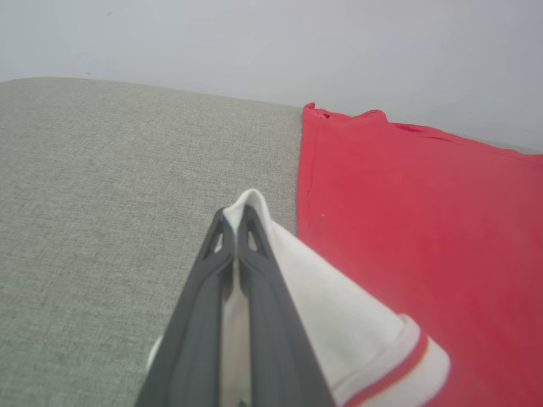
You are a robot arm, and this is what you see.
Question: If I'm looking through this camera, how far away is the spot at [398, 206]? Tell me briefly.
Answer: The camera is 8.9 in from the spot at [398, 206].

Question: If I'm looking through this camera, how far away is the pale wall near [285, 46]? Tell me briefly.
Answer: It's about 18.5 in away.

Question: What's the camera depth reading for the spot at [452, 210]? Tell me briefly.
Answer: It's about 9.3 in away.

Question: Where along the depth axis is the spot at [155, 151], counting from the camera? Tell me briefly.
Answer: Roughly 8.8 in.

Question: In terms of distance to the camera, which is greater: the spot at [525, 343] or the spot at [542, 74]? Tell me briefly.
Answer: Looks like the spot at [542, 74].

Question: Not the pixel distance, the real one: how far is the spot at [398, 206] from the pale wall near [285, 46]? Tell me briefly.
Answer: That's roughly 14.8 in.

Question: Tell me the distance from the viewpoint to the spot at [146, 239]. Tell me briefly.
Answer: Looks like 6.4 in.

